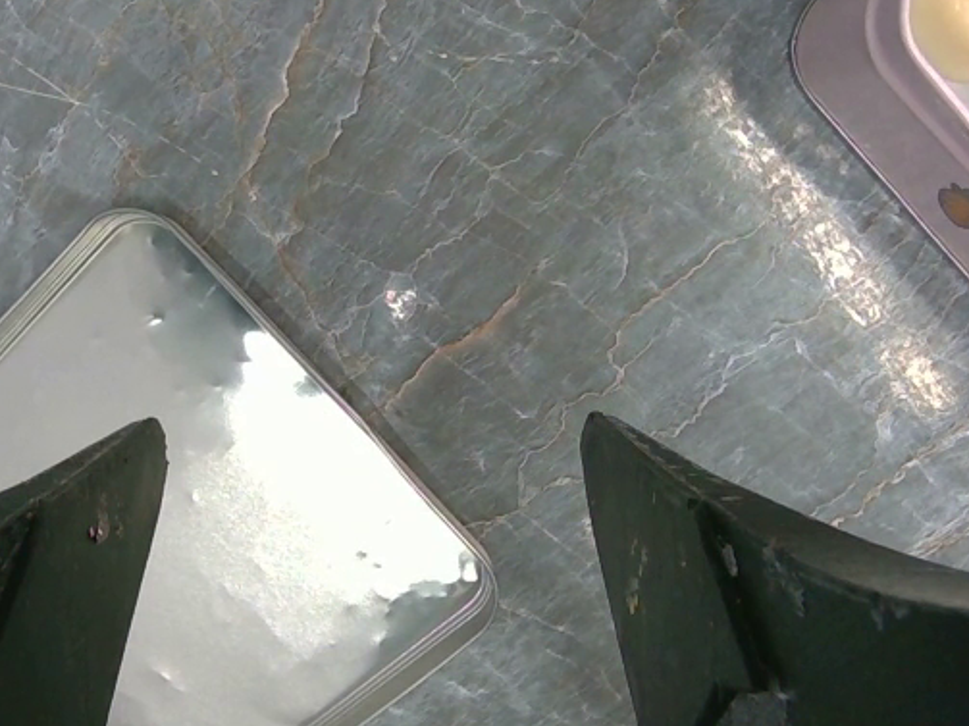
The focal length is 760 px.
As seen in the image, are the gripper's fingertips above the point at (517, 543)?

yes

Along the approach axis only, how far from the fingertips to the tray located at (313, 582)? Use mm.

22

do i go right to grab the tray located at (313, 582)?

no

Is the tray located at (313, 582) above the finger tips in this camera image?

no

